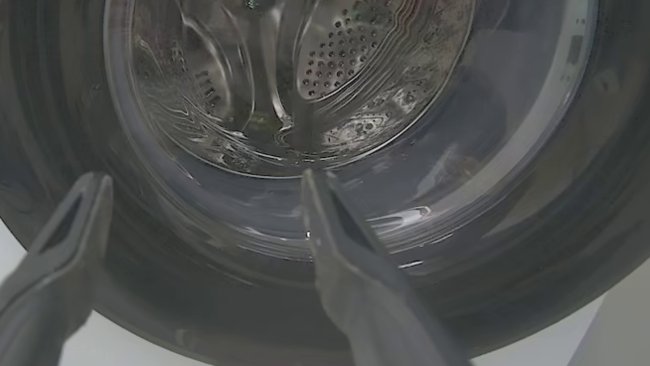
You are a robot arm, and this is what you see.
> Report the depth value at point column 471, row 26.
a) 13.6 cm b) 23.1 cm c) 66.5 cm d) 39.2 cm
d
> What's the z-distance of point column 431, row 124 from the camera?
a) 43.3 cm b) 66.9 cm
a
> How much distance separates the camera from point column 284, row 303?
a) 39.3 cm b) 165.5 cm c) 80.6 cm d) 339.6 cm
a
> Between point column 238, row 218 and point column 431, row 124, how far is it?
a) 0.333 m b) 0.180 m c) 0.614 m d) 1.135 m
b
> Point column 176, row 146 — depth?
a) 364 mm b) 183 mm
a
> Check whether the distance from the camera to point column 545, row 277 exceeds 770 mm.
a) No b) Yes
a
